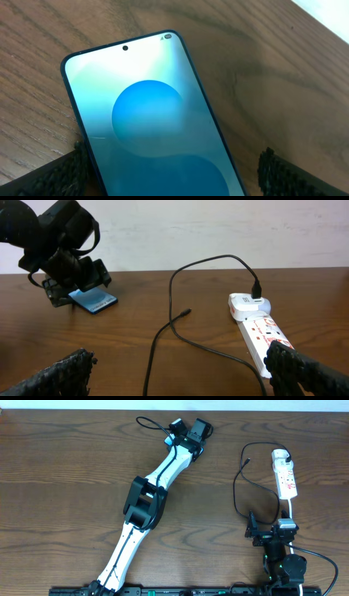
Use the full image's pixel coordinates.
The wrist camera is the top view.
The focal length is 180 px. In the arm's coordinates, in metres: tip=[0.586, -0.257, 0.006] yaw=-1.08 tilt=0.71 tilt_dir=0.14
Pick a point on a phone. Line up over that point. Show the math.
Phone: pixel (158, 119)
Where the gripper would land: (168, 158)
Error right in the image ≈ -0.007 m
Error up in the image ≈ 0.022 m
Image right, in the arm's axes = (cos(yaw), sin(yaw)) = (cos(-1.08), sin(-1.08)) = (0.471, -0.882)
Image up, in the arm's axes = (-sin(yaw), cos(yaw)) = (0.882, 0.471)
Move = error right · image right + error up · image up = -0.007 · (0.471, -0.882) + 0.022 · (0.882, 0.471) = (0.016, 0.017) m
Goal = tip + move = (0.586, -0.257) + (0.016, 0.017) = (0.602, -0.240) m
Distance to move = √(0.016² + 0.017²) = 0.023 m
Already lined up (within 0.02 m)? 0.023 ≥ 0.02, so no
